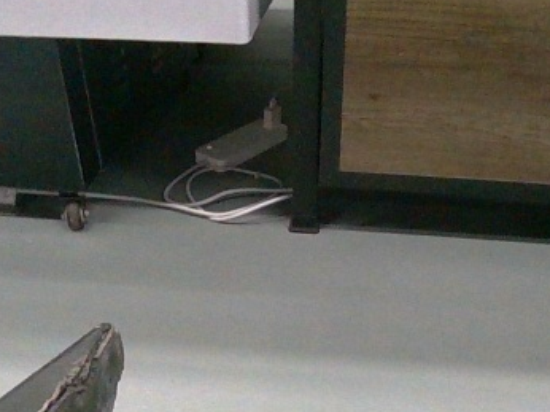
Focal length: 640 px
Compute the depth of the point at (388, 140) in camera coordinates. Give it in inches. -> Around 37.6 inches.
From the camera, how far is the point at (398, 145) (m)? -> Estimated at 0.955 meters.
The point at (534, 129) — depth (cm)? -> Close to 91.1 centimeters.
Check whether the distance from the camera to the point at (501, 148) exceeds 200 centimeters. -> no
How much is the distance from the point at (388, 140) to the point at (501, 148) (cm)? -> roughly 17.0 centimeters
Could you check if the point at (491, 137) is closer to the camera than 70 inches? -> yes
